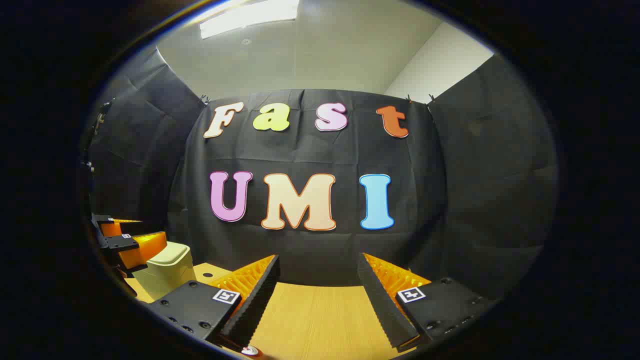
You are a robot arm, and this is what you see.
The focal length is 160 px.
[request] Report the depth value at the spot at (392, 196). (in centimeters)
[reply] 71.6 cm
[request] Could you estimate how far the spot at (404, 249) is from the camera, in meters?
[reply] 0.670 m
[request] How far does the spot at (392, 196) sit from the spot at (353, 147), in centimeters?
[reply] 33.5 cm
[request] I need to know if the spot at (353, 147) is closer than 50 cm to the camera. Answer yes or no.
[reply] no
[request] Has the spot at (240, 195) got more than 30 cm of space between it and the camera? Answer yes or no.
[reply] yes
